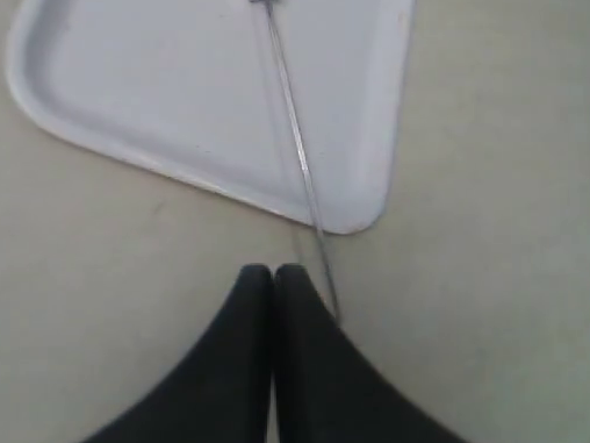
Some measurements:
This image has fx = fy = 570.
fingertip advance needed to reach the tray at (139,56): 15.2 centimetres
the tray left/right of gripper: Left
